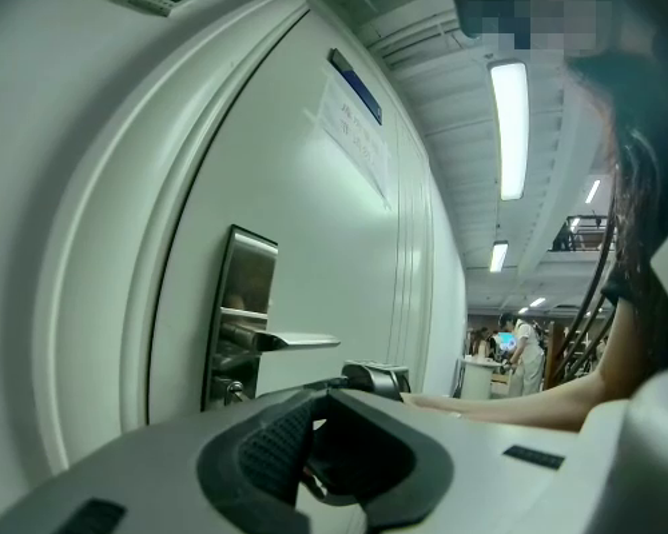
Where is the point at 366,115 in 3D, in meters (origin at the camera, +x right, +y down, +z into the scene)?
(0.107, -0.474, 0.564)

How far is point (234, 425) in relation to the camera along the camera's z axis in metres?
0.06

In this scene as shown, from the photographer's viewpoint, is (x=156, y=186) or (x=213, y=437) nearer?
(x=213, y=437)

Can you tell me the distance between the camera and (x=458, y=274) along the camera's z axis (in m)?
2.38

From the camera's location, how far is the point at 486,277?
351.4 centimetres

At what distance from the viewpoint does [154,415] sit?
0.410 feet

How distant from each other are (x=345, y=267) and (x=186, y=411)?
0.35m

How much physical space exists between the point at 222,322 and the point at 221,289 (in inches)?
1.47

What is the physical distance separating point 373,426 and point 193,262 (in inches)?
8.58

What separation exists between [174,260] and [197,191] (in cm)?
8.3

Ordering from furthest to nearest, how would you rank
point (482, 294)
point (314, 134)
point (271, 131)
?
1. point (482, 294)
2. point (314, 134)
3. point (271, 131)

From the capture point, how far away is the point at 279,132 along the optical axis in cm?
29.6

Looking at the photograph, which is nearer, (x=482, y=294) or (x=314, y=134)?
(x=314, y=134)

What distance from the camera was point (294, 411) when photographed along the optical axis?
0.249 feet

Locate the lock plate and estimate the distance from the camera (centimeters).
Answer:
(239, 307), 21.4 centimeters

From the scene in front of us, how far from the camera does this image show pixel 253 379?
0.21 meters

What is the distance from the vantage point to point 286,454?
6.6 cm

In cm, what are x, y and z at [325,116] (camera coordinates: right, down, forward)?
(-1.4, -32.9, 39.6)
